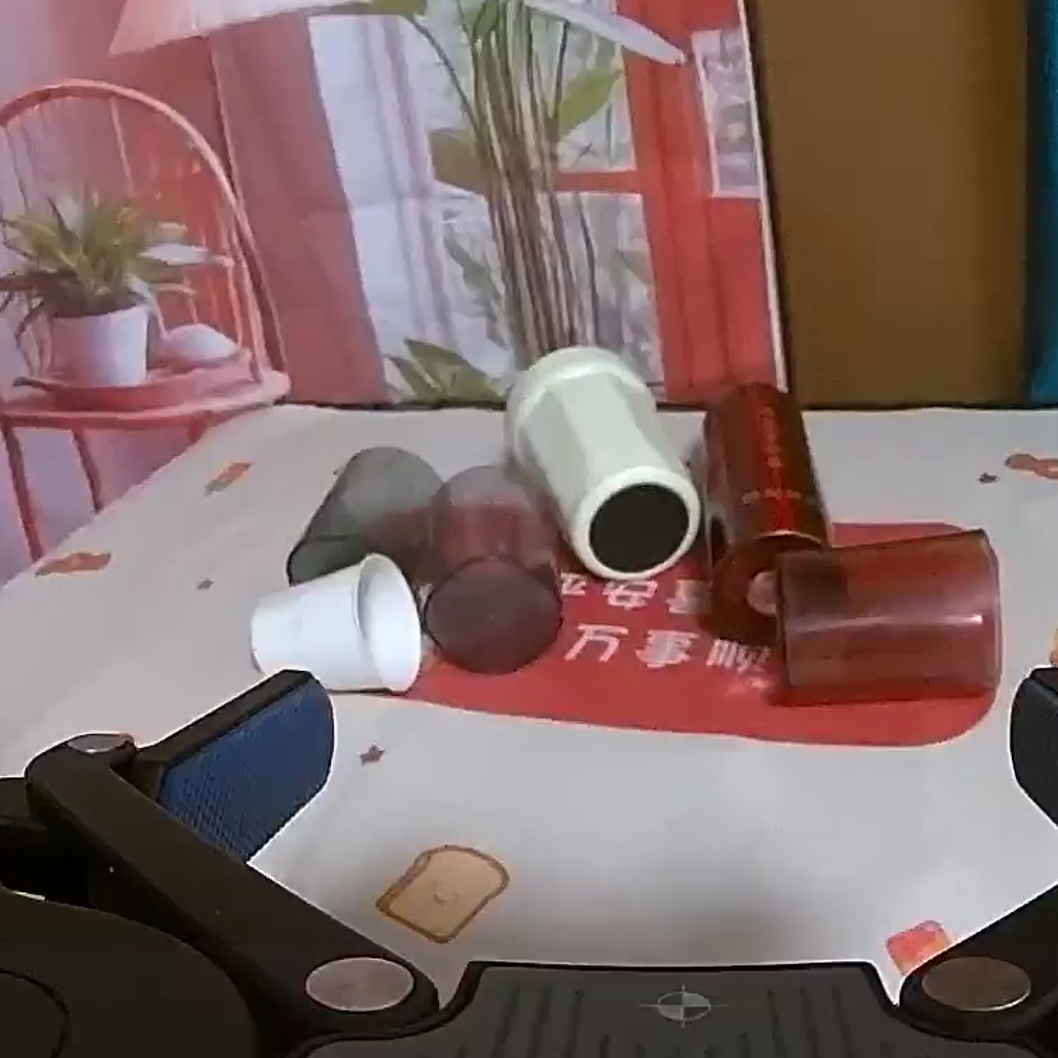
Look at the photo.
Once the picture is given a quarter turn to the right, is the white plastic cup at (583,428) positioned higher or lower than the white paper cup at (350,625)?
=> lower
If the camera were centred on the white plastic cup at (583,428) and should pan to centre the white paper cup at (350,625), which pan direction would be an error, left or right?
=> right
